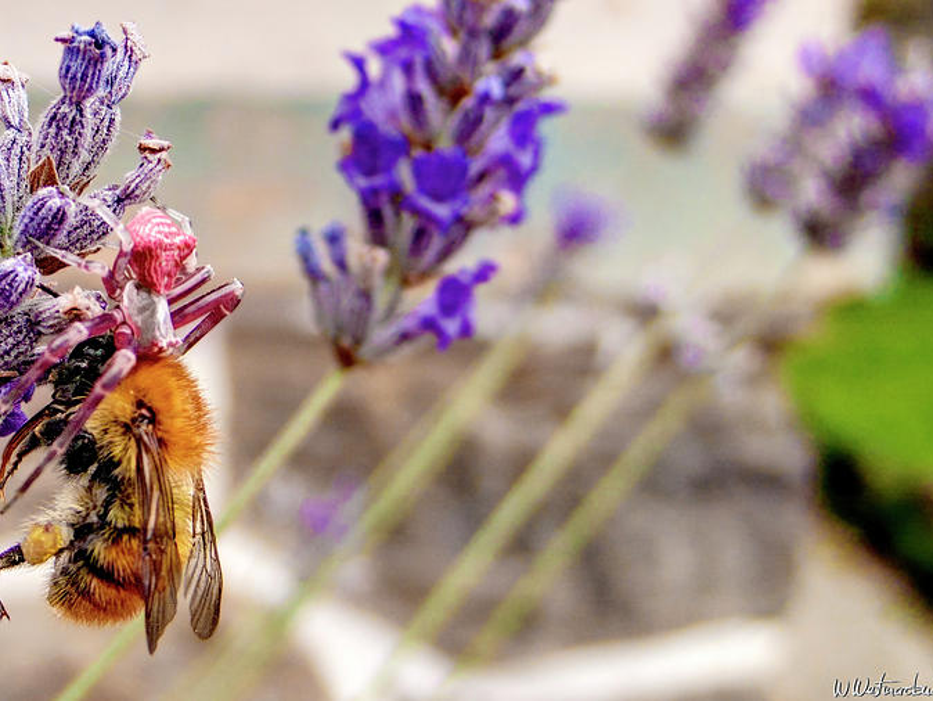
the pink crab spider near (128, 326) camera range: 0.06 meters
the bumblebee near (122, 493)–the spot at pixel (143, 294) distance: 0.01 meters
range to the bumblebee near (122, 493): 0.06 meters
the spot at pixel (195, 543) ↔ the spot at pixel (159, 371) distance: 0.01 meters
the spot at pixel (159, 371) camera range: 0.06 meters
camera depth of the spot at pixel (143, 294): 0.06 meters
